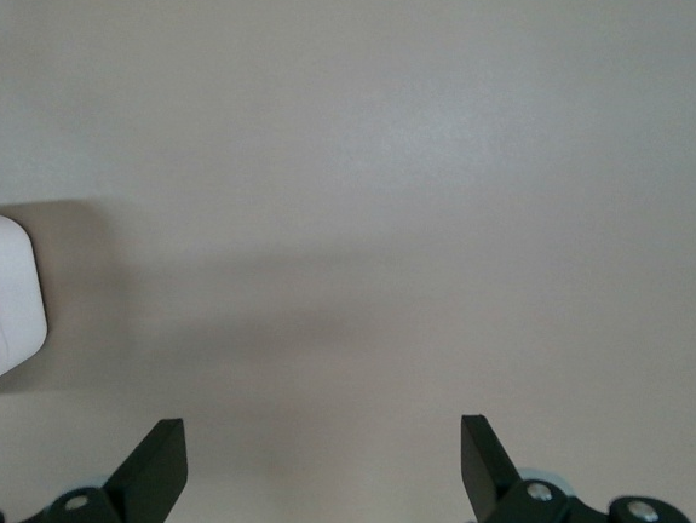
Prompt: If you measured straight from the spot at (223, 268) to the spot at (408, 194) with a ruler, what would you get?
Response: about 262 mm

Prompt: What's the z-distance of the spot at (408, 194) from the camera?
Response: about 601 mm

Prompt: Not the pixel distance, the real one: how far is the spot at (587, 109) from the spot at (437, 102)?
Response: about 189 mm

